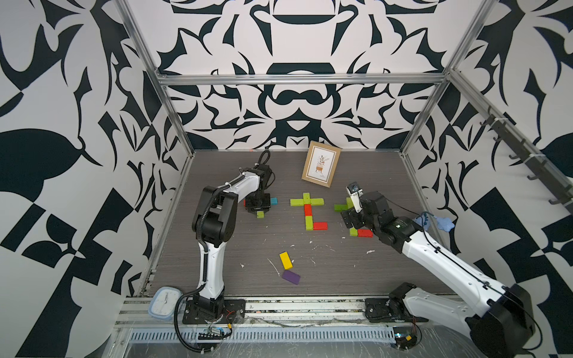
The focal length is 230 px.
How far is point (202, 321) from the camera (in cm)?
73.3
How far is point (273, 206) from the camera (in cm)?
101.9
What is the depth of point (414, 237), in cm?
53.6
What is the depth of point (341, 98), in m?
1.039
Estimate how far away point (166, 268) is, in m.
0.858
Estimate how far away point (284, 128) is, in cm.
116.4
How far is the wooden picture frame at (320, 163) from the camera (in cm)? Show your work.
Edges: (314, 183), (326, 143)
Actual size ≈ 19.4 cm
Apparent size = √((326 - 314)² + (183 - 143)²) = 42 px
Distance from the camera = focal length · actual size / apparent size = 230 · 19.4 / 42 = 106.2 cm
